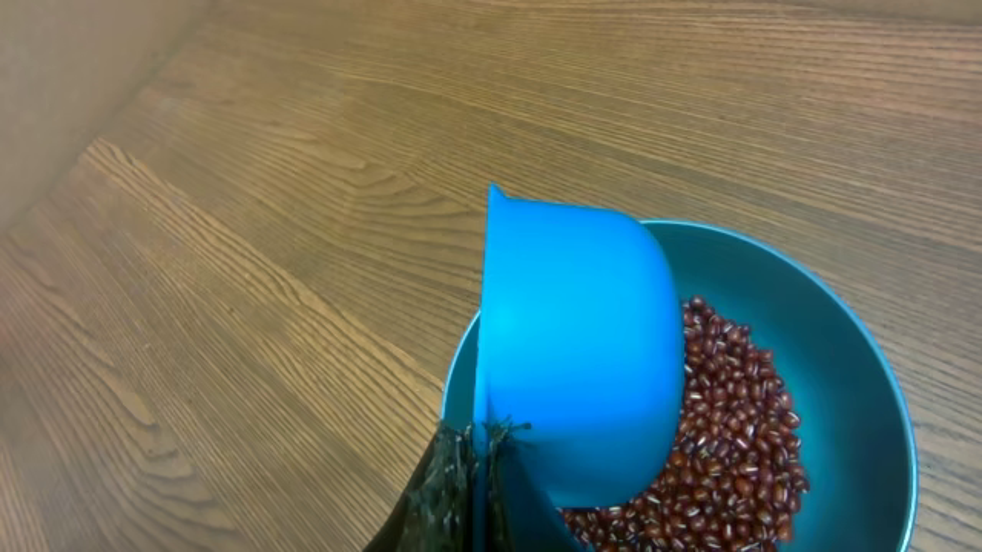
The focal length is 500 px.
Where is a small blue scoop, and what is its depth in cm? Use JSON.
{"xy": [580, 376], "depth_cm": 9.6}
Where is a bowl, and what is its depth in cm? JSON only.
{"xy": [764, 292], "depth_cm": 21.1}
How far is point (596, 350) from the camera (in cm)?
9.7
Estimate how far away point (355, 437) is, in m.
0.340
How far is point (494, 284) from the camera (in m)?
0.099
